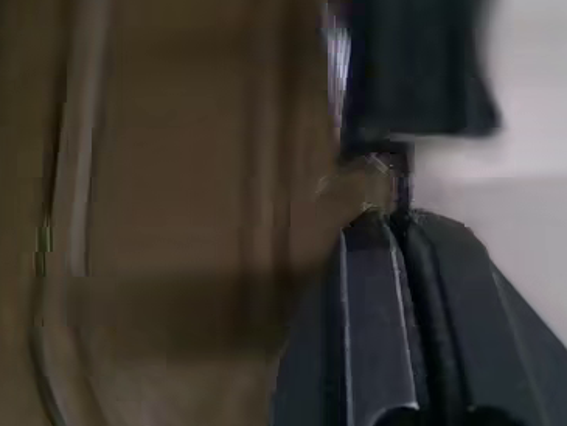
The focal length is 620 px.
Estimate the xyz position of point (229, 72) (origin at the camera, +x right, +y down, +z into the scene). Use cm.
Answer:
(-0.9, -2.4, 10.5)

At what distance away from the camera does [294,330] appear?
0.232 feet

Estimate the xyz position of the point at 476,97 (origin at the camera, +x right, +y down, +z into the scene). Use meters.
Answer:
(0.032, -0.019, 0.099)

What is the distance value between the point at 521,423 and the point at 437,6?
0.229ft

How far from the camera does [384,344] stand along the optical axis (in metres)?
0.065

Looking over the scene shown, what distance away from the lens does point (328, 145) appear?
0.106m

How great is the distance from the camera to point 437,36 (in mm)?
99

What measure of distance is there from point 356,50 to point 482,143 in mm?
27

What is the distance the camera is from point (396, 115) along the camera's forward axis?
0.313ft

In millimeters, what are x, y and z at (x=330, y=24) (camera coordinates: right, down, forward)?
(8, -31, 99)

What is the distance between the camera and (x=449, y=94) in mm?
98

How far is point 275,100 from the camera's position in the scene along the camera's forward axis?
105 millimetres

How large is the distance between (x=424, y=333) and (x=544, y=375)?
0.013 meters

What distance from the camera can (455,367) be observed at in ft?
0.204

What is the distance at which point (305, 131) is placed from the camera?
10.5cm
